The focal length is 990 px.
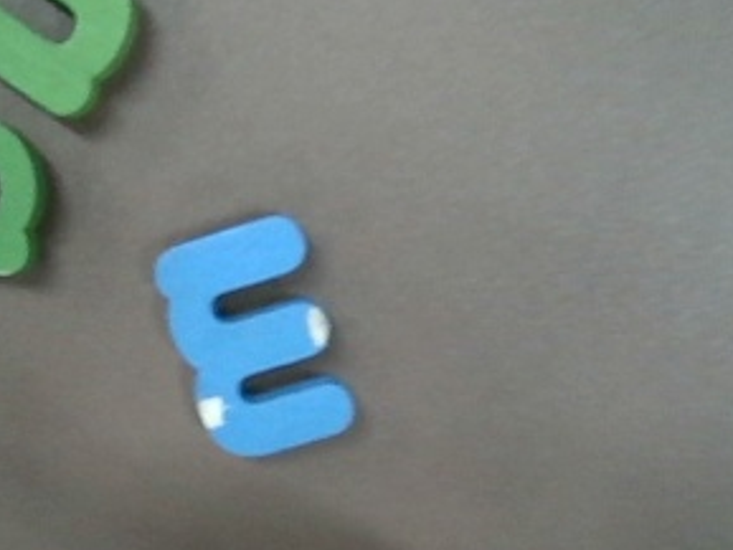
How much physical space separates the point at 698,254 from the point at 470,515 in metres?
0.056

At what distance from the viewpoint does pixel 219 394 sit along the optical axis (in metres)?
0.154

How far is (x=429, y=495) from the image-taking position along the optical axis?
0.546ft

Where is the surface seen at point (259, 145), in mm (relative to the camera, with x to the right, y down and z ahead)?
(-17, -20, 159)

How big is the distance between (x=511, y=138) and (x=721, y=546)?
0.256 feet

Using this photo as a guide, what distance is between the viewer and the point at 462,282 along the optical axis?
163 millimetres

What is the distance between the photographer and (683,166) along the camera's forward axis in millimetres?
164

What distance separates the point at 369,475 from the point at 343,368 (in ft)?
0.062

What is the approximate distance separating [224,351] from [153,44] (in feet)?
0.161

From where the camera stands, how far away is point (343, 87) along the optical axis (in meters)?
0.159

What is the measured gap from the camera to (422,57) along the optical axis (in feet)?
0.523

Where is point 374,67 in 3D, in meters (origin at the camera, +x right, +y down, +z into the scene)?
(0.001, -0.032, 0.159)

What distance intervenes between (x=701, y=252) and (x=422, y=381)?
4.8 cm

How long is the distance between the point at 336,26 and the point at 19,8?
49 millimetres

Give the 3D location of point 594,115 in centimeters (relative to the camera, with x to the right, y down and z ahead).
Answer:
(3.5, -2.4, 16.2)

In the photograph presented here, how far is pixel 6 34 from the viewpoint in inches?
5.78

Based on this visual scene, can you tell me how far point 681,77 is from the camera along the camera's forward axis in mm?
163

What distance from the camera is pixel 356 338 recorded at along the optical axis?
6.42 inches
